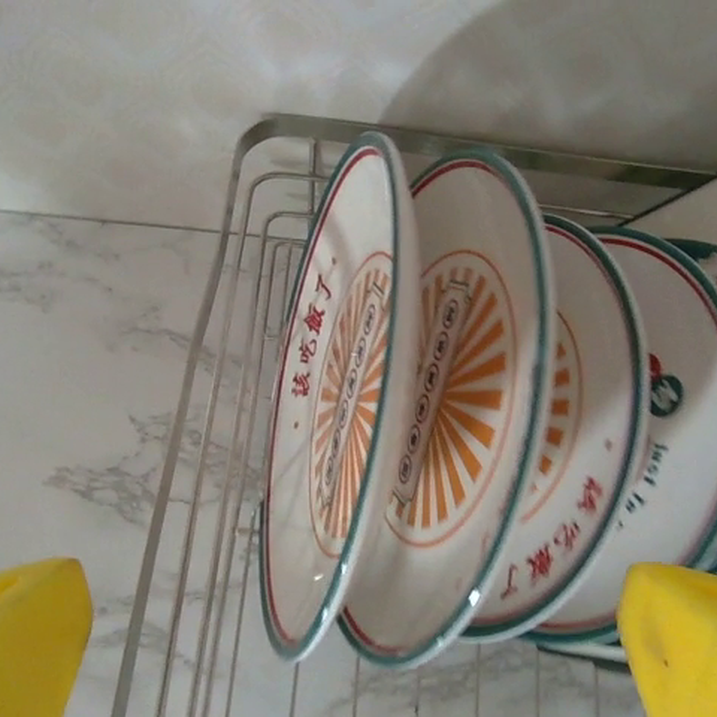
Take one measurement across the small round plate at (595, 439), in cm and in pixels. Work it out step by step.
Real size ~ 12.7 cm
Edges: (538, 623), (609, 258)
Size in the image = sqrt((609 - 538)**2 + (623 - 258)**2) = 372 px
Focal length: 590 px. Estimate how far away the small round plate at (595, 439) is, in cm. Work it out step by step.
Depth = focal length * real size / size in the image = 590 * 12.7 / 372 = 20.1 cm
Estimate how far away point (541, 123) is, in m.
0.277
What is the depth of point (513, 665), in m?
0.314
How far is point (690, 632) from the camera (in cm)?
7.5
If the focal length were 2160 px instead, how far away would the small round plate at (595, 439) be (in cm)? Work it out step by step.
Depth = focal length * real size / size in the image = 2160 * 12.7 / 372 = 73.7 cm
